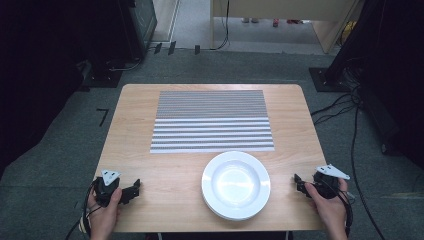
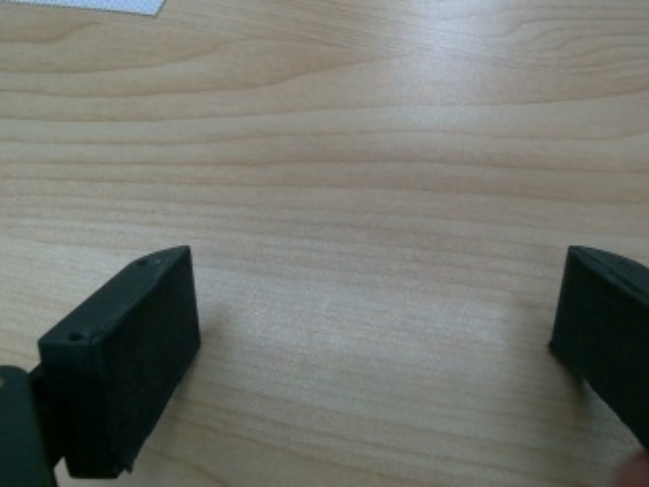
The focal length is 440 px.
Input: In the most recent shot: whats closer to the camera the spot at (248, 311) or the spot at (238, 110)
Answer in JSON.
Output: {"answer": "spot at (248, 311)"}
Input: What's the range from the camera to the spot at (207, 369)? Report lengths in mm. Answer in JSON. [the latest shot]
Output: {"answer_mm": 99}
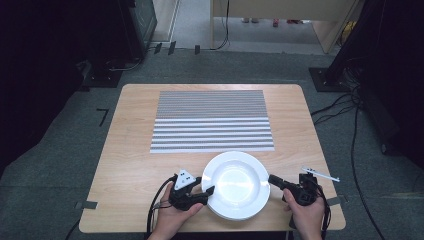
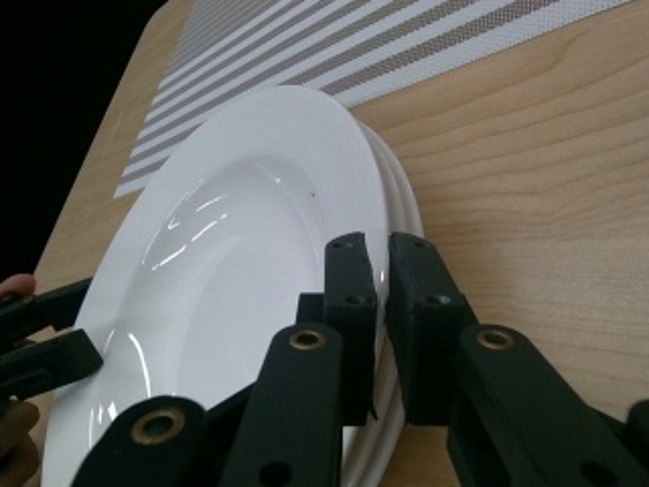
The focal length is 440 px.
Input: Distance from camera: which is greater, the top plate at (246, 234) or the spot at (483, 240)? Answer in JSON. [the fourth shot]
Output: {"answer": "top plate at (246, 234)"}
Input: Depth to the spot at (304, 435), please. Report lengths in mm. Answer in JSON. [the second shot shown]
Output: {"answer_mm": 92}
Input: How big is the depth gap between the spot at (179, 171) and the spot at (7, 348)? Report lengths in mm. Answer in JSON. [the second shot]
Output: {"answer_mm": 23}
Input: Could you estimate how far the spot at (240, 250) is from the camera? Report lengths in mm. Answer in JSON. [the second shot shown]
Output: {"answer_mm": 113}
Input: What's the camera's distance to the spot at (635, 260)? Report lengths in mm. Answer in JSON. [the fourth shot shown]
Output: {"answer_mm": 123}
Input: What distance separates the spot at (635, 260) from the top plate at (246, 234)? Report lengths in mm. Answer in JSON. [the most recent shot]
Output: {"answer_mm": 160}
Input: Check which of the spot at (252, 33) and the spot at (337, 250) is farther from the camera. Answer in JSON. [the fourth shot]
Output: {"answer": "spot at (252, 33)"}
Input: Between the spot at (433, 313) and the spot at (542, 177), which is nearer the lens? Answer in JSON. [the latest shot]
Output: {"answer": "spot at (433, 313)"}
